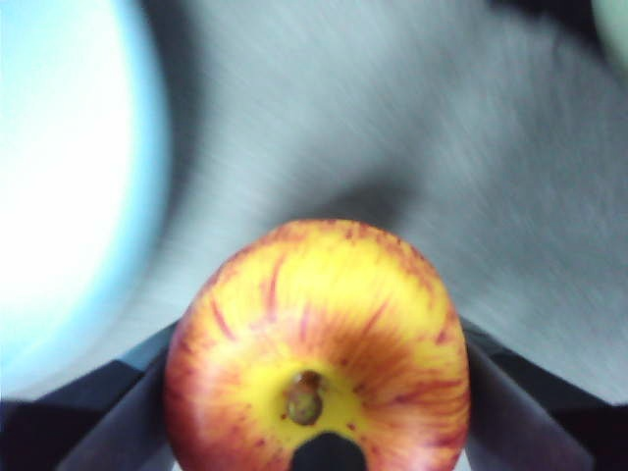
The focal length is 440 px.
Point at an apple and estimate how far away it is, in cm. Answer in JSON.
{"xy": [326, 329], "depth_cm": 8.3}
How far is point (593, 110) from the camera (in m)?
0.16
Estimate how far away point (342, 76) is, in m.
0.16
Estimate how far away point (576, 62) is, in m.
0.16
